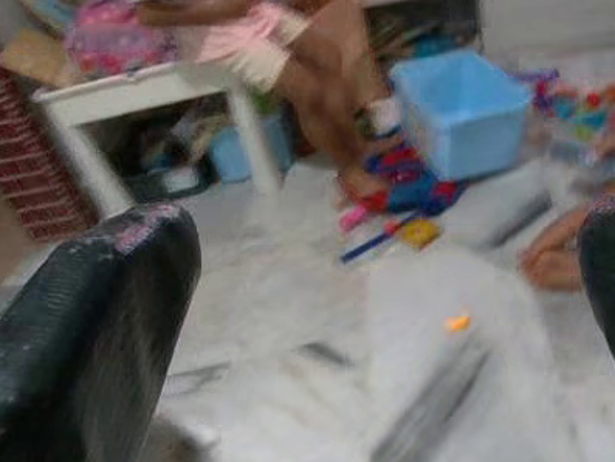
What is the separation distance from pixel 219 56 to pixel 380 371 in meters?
0.715

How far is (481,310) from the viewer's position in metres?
1.148

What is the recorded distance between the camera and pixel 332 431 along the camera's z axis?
104.1 centimetres

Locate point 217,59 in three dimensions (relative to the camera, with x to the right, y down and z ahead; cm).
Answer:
(-18.8, -36.0, 132.0)

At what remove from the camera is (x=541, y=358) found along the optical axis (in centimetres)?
104.0

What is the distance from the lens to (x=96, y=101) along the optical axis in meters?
1.437

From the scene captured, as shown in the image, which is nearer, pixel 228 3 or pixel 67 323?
pixel 67 323

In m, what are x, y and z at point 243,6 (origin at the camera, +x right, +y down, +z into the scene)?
(-0.131, -0.463, 1.291)

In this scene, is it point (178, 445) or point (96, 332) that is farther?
point (178, 445)

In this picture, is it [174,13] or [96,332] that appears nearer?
[96,332]

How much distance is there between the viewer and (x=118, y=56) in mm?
1405

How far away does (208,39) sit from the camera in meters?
1.308

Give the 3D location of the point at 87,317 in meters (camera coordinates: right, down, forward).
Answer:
(-0.023, 0.009, 0.067)

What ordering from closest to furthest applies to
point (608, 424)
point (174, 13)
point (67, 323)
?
point (67, 323), point (608, 424), point (174, 13)

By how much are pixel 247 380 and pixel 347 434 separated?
23.0 centimetres

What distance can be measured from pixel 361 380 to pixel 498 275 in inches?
13.39

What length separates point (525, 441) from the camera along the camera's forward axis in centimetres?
94.4

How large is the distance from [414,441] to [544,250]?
41.7 centimetres

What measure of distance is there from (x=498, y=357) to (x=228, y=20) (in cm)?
84.4

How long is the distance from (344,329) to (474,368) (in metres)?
0.257

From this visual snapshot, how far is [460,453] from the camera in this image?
95.6 cm

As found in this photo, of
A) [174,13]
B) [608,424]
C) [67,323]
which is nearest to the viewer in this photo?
[67,323]

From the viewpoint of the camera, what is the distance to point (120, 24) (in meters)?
1.381
